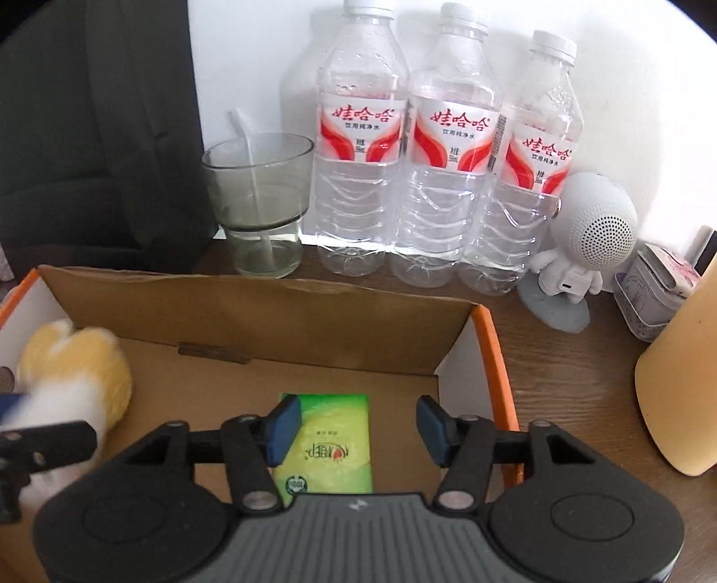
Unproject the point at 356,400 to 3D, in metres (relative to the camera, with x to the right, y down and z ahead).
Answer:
(-0.002, 0.042, 0.178)

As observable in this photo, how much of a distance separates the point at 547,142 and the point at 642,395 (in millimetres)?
214

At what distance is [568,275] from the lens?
0.243 m

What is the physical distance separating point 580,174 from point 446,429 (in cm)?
24.2

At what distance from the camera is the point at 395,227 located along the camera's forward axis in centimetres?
24.5

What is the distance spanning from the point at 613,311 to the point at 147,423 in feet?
1.398

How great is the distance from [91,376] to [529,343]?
0.306 metres

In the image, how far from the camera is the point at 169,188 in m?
0.211

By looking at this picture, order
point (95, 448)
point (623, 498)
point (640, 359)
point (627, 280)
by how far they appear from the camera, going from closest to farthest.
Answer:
point (623, 498) → point (95, 448) → point (640, 359) → point (627, 280)

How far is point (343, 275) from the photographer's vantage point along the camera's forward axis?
0.282 m

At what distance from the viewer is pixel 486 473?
0.213 ft

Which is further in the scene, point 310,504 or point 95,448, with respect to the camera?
point 95,448

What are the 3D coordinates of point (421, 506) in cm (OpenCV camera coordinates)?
(1.1, 3.4, 5.4)

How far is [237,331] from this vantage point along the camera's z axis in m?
0.198

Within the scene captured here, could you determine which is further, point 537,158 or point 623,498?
point 537,158

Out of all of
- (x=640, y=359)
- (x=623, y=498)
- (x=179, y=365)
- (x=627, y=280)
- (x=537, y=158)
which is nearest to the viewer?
(x=623, y=498)

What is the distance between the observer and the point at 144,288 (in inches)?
6.95

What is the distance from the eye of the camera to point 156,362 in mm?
204

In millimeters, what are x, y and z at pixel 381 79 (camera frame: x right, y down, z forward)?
(13, -153, 168)

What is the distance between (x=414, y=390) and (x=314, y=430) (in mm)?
73

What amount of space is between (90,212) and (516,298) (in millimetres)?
356

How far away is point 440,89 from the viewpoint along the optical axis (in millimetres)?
169

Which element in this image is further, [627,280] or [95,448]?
[627,280]
